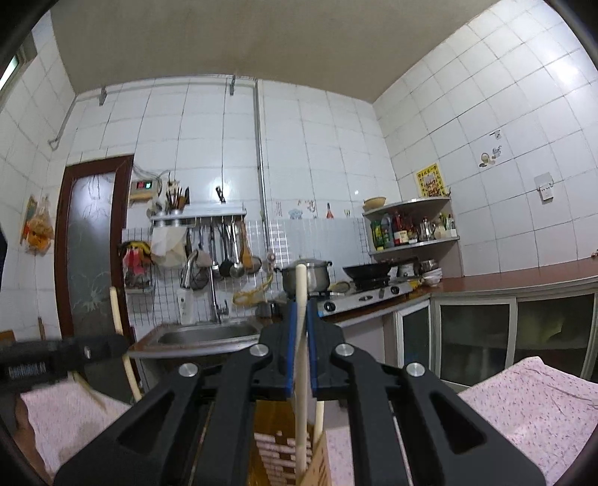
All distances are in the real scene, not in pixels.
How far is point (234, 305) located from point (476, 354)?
4.644ft

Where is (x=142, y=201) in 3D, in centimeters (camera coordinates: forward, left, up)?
(118.6, 98.2, 27.8)

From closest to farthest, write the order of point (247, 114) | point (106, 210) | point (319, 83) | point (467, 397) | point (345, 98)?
point (467, 397) → point (106, 210) → point (247, 114) → point (319, 83) → point (345, 98)

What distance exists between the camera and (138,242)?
99.7 centimetres

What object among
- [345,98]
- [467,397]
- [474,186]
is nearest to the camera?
[467,397]

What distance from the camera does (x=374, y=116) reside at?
2140 millimetres

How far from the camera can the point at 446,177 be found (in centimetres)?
153.1

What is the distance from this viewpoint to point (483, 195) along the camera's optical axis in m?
1.243

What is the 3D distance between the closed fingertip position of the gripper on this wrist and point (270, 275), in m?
1.292

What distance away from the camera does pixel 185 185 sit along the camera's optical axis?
1.316 m

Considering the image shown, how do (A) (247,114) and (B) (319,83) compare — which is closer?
(A) (247,114)

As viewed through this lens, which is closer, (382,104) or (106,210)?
(106,210)

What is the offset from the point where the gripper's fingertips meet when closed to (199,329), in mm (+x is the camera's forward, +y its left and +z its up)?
(875, 495, -378)

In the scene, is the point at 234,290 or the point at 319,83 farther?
the point at 319,83

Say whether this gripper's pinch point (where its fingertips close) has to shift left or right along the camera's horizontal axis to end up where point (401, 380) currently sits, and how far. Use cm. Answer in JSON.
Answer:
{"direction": "right", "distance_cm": 3.4}

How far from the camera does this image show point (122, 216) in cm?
112.8

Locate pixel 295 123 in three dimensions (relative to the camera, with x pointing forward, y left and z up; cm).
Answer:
(171.4, 3.7, 100.6)

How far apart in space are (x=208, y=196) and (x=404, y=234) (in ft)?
4.560

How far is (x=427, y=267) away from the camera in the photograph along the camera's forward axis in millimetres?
1605

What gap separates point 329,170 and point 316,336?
179.6 centimetres

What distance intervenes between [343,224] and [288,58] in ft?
4.890

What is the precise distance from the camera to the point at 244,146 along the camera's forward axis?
1.517m

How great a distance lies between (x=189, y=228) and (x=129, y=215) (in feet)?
1.460

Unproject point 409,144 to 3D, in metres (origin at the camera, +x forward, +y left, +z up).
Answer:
(1.825, -1.027, 0.942)

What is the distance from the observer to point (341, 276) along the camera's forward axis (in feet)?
5.363

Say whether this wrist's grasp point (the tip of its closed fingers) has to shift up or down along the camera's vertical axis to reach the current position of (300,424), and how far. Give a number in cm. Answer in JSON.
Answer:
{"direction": "down", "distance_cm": 5.8}

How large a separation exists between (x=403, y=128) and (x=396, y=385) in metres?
2.356
